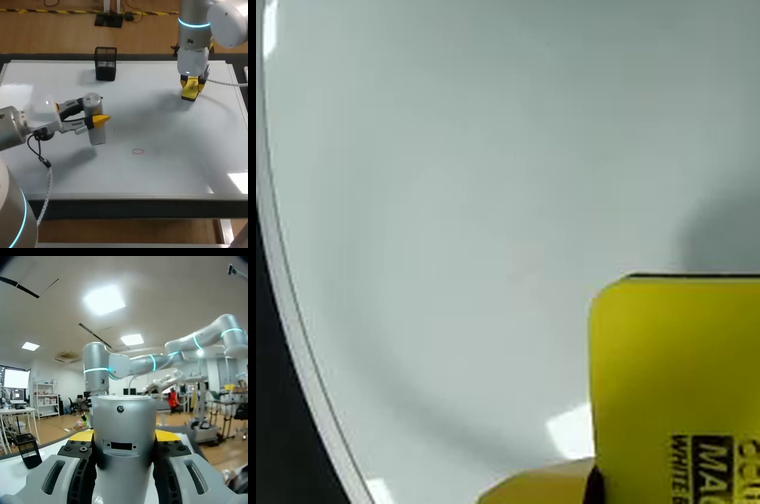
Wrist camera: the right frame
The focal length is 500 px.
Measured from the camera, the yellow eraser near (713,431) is 3 in away.
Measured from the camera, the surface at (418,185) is 8 in away.
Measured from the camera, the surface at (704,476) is 3 in away.
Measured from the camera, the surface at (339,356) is 9 in away.
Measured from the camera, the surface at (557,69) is 7 in away.
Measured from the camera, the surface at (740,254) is 5 in away.
